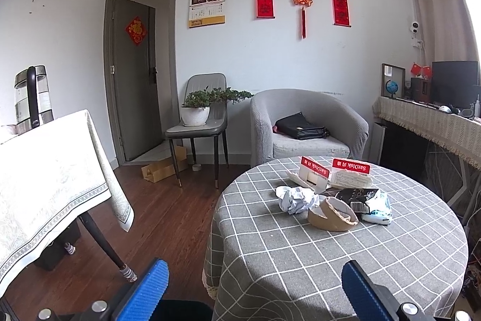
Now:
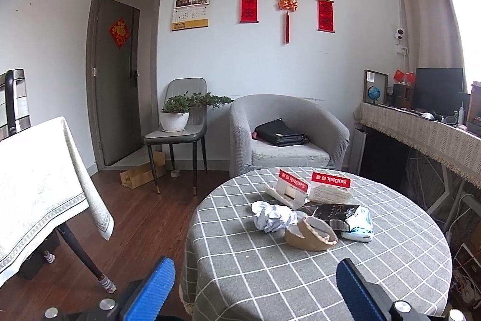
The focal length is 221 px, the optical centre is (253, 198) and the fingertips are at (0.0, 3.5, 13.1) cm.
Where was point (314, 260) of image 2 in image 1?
[336, 239]
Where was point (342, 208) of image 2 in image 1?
[362, 192]
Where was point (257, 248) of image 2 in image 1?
[281, 228]
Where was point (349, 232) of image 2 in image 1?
[369, 214]
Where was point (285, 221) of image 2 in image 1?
[308, 202]
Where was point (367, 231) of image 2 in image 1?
[386, 214]
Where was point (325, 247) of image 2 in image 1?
[346, 227]
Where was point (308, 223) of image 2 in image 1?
[330, 203]
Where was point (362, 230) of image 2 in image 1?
[382, 213]
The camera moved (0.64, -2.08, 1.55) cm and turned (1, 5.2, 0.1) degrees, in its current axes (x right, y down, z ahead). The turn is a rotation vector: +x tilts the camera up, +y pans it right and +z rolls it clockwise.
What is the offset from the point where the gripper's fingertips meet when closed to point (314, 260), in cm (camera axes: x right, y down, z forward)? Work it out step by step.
Match in image 1: (336, 239)
Lens distortion: small
Without the rotation = (336, 239) rotated by (-1, -5.2, -0.1) degrees = (314, 242)
Parallax in y = 242 - 260 = -18 px
Pixels from centre = 242 - 198 = 44 px
Depth = (focal length · move down - pixels from centre · move ahead) / parallax = (221 · (-2.08) - 44 · 1.55) / (-18) = (-459.68 - 68.2) / (-18) = -527.88 / (-18) = 29.3 cm
Right of the camera ≈ 8.5 cm
Down from the camera ≈ 8.6 cm
From the fingertips = (right, down, depth) - fingertips = (8.5, 8.6, 29.3) - (0.0, 3.5, 13.1) = (8.5, 5.1, 16.2) cm
Between the fingers? no
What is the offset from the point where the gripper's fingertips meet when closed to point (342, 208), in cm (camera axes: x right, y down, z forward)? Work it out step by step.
Match in image 1: (362, 192)
Lens distortion: too large to triangulate
Estimated depth ≈ 33.7 cm
Right of the camera ≈ 14.4 cm
Down from the camera ≈ 1.6 cm
From the fingertips = (right, down, depth) - fingertips = (14.4, 1.6, 33.7) - (0.0, 3.5, 13.1) = (14.4, -1.9, 20.6) cm
Between the fingers? no
